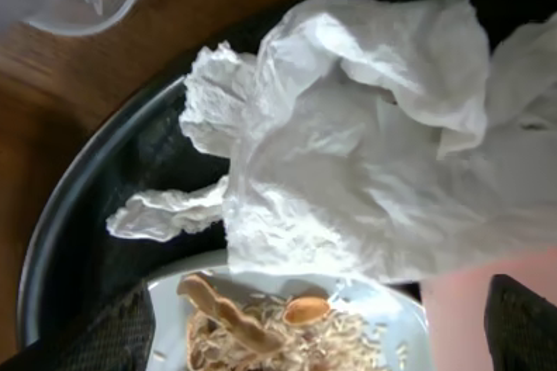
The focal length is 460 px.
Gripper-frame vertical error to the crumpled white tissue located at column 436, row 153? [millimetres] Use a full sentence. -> In the gripper's frame, the crumpled white tissue located at column 436, row 153 sits relative to its pointing line, up or down, at 12 mm up.
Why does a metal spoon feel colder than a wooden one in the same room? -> Metal conducts heat away from your hand faster than wood does.
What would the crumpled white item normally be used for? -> wiping or cleaning up
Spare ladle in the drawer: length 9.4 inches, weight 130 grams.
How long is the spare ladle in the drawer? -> 9.4 inches
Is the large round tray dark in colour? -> Yes, the large round tray is dark.
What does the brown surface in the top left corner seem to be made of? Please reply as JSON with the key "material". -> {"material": "wood"}
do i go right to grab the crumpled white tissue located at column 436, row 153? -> Yes
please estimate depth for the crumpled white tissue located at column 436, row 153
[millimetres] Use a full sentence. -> In camera coordinates, the crumpled white tissue located at column 436, row 153 has a depth of 129 mm.
